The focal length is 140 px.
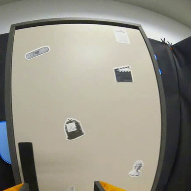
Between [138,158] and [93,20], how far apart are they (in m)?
0.438

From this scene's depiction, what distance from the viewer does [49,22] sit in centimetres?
33.9

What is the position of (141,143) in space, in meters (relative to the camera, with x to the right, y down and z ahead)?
(0.116, 0.125, 0.313)

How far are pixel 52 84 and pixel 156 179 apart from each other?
39.8 cm

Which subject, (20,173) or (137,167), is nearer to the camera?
(20,173)

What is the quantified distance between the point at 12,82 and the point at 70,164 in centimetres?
25.4

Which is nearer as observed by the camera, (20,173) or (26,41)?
(20,173)

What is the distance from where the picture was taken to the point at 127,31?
14.70 inches

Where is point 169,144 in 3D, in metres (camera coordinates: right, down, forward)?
(0.609, 0.382, 0.943)

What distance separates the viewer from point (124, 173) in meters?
0.293

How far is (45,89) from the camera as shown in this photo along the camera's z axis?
29.6cm

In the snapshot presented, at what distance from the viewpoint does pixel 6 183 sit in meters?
0.565

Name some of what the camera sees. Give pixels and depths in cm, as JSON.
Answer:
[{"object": "clapperboard", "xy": [123, 74], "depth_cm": 33.6}, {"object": "slim black vertical handle", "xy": [28, 168], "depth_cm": 25.2}, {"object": "small bust", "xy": [136, 168], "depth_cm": 30.0}]

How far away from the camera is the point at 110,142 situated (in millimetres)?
299

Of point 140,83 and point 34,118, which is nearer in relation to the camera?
point 34,118

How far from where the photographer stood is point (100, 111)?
30.8 centimetres

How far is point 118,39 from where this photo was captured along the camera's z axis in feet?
1.176

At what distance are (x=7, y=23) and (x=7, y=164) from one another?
1210 mm
